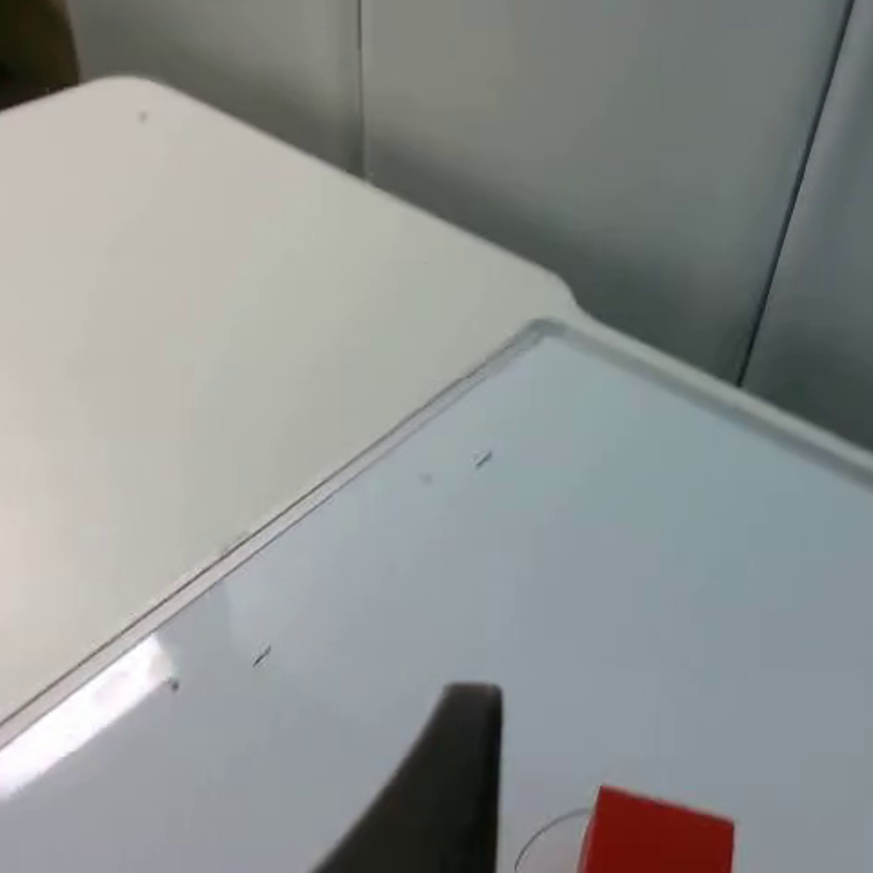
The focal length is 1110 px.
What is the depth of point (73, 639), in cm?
54.2
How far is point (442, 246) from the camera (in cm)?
84.8
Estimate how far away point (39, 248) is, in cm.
78.8
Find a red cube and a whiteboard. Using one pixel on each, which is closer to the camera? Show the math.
Red cube: at (639, 835), depth ≈ 37.8 cm
Whiteboard: at (722, 622), depth ≈ 58.2 cm
Compare the depths: 37.8 < 58.2
Closer: red cube
